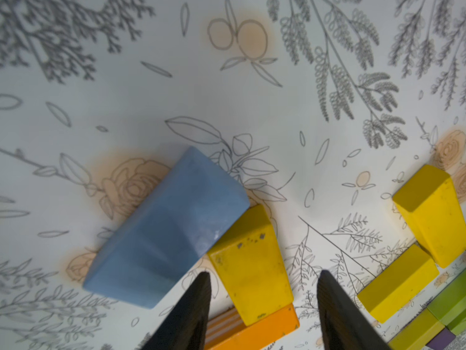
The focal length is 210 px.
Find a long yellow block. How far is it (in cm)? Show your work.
Position in the image: (412, 271)
Edges: (385, 269), (412, 298)
Size in pixels = √((412 - 385)² + (298 - 269)²) = 40 px
Physical size ≈ 3.1 cm
Distance = focal length × physical size / size in pixels = 210 × 3.1 / 40 = 16.3 cm
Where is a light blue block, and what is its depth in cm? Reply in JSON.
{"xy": [198, 201], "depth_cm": 7.5}
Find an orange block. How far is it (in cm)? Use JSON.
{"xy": [230, 335], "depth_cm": 11.8}
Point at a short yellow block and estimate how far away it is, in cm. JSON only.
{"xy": [420, 331], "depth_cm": 22.1}
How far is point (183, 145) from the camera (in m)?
0.080
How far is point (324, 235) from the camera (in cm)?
12.7
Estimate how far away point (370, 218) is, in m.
0.134
